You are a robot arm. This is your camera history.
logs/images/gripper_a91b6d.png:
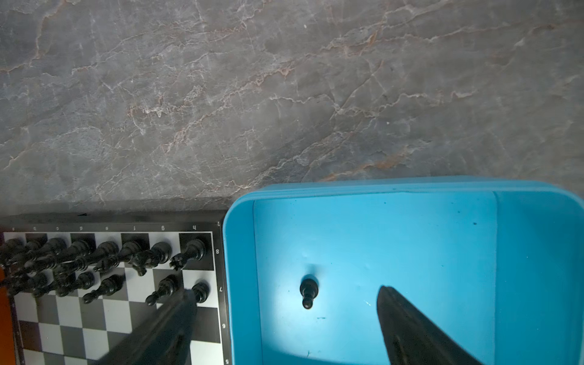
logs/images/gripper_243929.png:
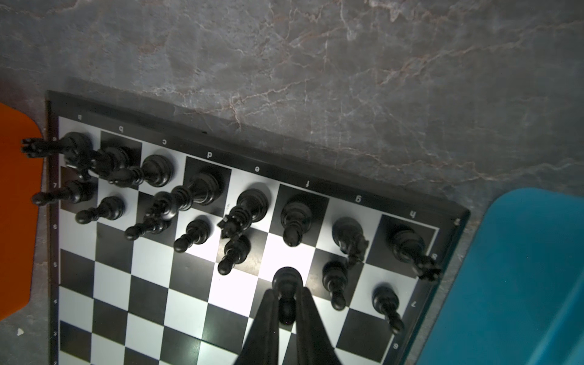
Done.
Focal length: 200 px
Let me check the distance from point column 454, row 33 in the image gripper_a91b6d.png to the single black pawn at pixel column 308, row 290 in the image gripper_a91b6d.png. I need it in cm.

20.6 cm

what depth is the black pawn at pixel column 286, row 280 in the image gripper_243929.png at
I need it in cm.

9.6 cm

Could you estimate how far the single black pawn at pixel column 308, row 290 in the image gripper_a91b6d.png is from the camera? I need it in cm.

16.4 cm

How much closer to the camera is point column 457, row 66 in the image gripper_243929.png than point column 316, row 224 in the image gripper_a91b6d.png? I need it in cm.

5.3 cm

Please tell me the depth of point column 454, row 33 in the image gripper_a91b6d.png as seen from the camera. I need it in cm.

14.3 cm

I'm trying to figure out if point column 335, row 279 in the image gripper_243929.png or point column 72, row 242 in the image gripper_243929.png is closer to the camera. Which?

Point column 335, row 279 in the image gripper_243929.png

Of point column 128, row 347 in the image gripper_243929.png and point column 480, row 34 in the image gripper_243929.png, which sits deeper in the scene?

Point column 128, row 347 in the image gripper_243929.png

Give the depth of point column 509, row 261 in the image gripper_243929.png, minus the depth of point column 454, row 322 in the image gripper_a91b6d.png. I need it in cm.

-4.9 cm

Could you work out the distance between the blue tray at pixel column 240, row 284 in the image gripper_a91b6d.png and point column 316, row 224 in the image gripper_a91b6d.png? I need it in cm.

7.1 cm

